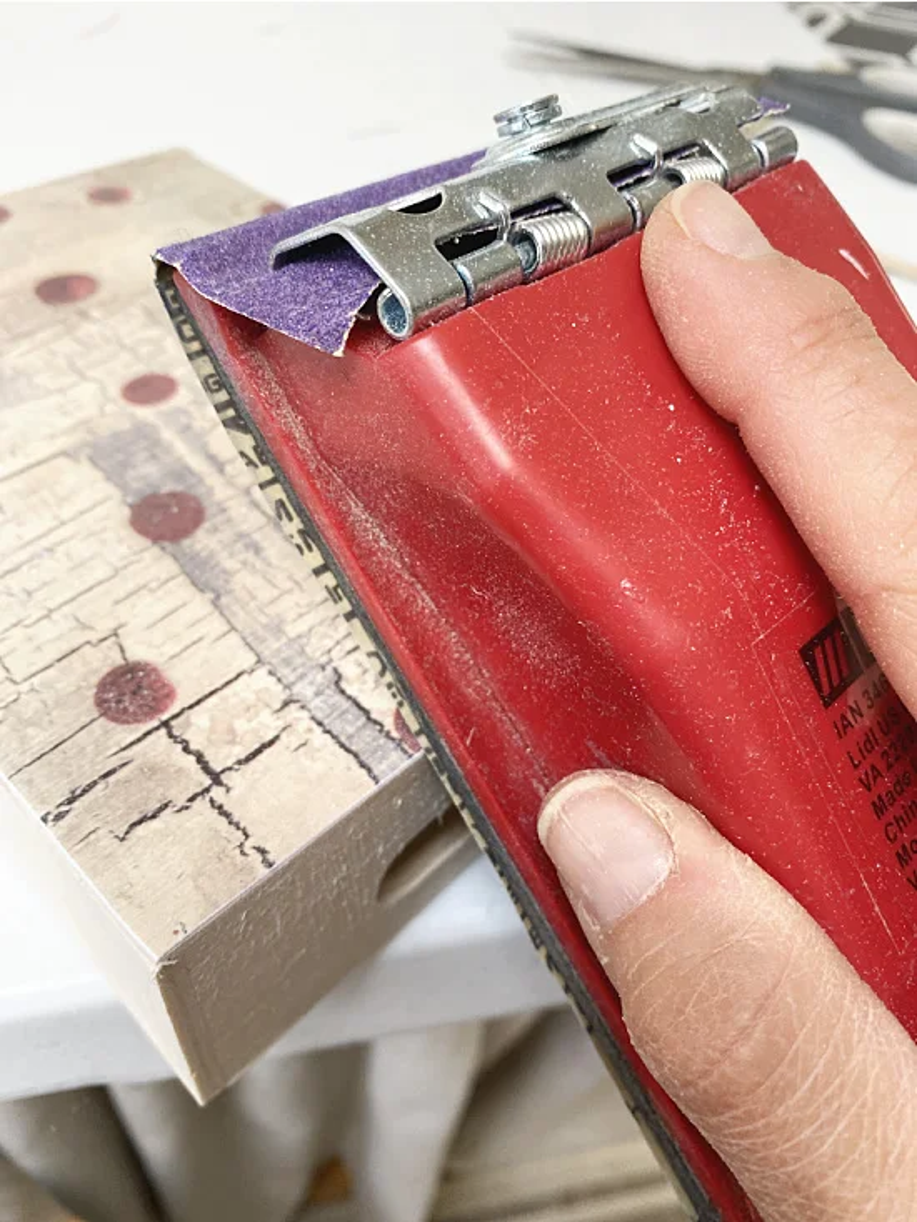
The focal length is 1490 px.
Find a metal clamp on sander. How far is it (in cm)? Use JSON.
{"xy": [547, 195], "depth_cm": 20.2}
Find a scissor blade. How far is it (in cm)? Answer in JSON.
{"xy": [629, 64], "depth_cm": 44.0}
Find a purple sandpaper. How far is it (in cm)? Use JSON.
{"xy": [297, 284], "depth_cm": 19.6}
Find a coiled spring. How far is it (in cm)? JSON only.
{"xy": [551, 242], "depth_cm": 19.6}
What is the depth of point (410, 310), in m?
0.183
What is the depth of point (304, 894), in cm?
21.3
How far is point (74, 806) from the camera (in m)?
0.209
